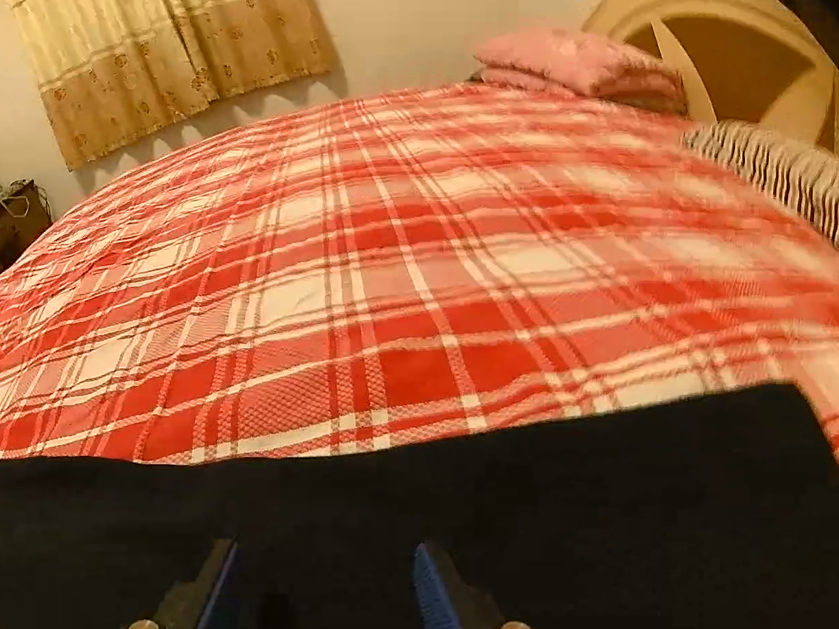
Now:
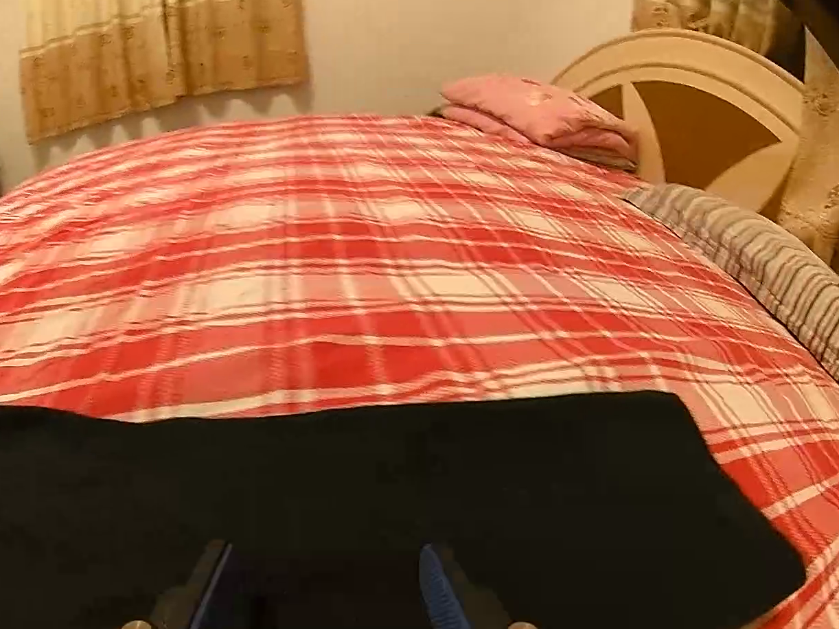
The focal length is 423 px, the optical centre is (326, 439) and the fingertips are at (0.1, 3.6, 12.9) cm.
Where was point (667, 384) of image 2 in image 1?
[779, 367]
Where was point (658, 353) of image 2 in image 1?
[762, 323]
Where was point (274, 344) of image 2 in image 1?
[340, 357]
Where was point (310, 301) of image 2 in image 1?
[375, 300]
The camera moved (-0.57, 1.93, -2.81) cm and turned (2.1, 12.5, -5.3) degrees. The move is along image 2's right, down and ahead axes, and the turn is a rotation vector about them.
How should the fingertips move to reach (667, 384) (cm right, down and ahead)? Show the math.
In image 1: (779, 367)
Lens distortion: too large to triangulate
Depth ≈ 18.7 cm
Right of the camera ≈ 20.1 cm
Down from the camera ≈ -3.2 cm
Offset = (right, down, depth) - fingertips = (20.1, -3.2, 18.7) - (0.1, 3.6, 12.9) = (20.0, -6.8, 5.8) cm
If I closed now, would that point be between the fingertips? no
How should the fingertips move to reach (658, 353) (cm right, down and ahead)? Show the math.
In image 1: (762, 323)
Lens distortion: too large to triangulate
Depth ≈ 21.1 cm
Right of the camera ≈ 22.0 cm
Down from the camera ≈ -5.7 cm
Offset = (right, down, depth) - fingertips = (22.0, -5.7, 21.1) - (0.1, 3.6, 12.9) = (21.9, -9.3, 8.2) cm
If I closed now, would that point be between the fingertips? no
